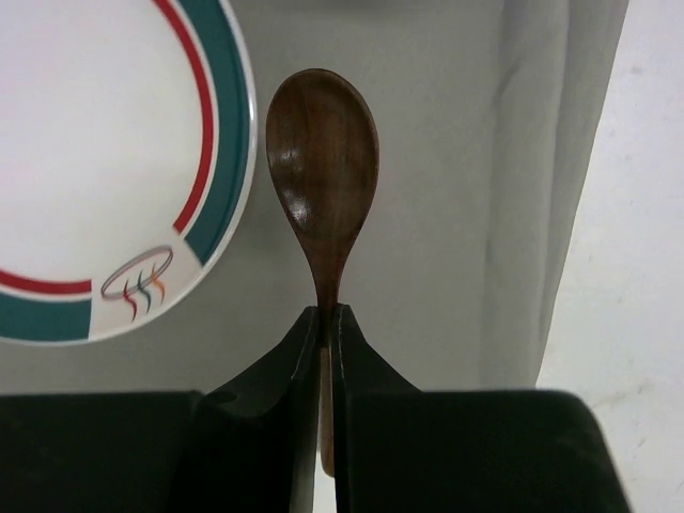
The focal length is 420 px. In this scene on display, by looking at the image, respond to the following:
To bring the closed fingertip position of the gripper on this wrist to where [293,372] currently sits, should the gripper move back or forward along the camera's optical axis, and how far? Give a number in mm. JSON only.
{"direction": "back", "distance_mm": 62}

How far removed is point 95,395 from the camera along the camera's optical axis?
34mm

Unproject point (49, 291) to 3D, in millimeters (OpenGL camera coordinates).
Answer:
(-140, -15, -199)

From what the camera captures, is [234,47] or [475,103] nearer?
[234,47]

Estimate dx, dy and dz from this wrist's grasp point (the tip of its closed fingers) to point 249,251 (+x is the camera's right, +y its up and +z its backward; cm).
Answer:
(-4.1, 2.3, -5.9)

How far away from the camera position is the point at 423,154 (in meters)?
0.20

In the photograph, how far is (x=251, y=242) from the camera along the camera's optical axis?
20.7 cm

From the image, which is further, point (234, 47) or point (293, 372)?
point (234, 47)

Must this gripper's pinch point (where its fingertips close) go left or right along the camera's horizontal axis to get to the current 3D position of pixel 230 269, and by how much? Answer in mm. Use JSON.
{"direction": "left", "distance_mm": 51}

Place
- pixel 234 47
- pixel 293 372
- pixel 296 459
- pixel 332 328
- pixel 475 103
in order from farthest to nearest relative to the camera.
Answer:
1. pixel 475 103
2. pixel 234 47
3. pixel 332 328
4. pixel 293 372
5. pixel 296 459

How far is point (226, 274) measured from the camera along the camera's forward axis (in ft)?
0.69

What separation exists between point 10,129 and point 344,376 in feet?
0.66

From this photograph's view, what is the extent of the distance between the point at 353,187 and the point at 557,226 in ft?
0.42

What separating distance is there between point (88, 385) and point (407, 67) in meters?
0.23

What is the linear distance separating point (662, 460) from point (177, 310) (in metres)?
0.28

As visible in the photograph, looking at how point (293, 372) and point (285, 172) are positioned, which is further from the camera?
point (285, 172)

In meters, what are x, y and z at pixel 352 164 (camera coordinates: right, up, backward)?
(0.002, 0.029, -0.127)

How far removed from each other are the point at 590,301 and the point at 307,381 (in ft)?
0.63

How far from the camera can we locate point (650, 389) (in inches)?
9.01

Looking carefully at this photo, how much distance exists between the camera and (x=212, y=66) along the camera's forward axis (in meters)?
0.17

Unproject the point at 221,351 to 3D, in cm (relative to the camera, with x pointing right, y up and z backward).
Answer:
(-6.4, -4.8, -22.0)

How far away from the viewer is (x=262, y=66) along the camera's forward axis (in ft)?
0.61

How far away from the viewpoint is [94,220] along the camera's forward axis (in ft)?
0.65

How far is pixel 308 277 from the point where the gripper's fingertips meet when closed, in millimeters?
65

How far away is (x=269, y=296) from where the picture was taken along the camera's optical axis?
0.21m

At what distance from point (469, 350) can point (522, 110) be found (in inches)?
4.68

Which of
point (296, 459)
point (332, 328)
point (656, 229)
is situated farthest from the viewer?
point (656, 229)
